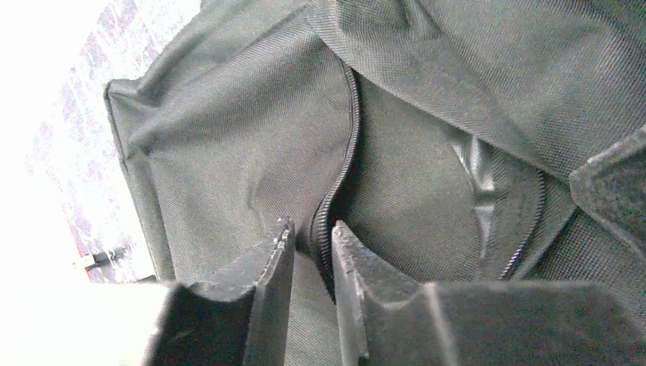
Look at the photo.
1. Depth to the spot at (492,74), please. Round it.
14 centimeters
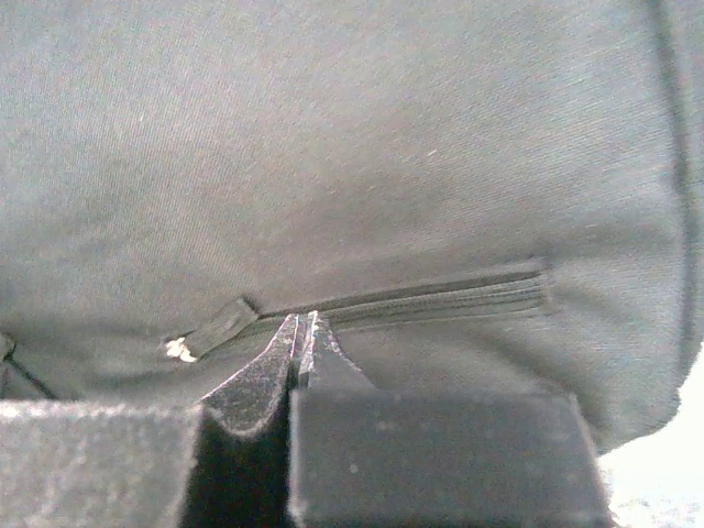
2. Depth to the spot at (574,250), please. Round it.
12 centimeters
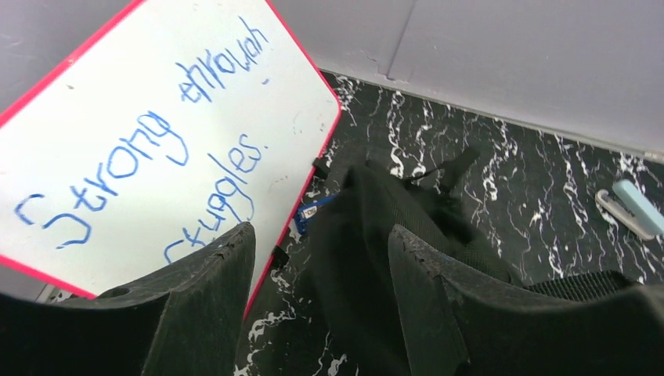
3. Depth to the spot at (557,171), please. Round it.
63 centimeters
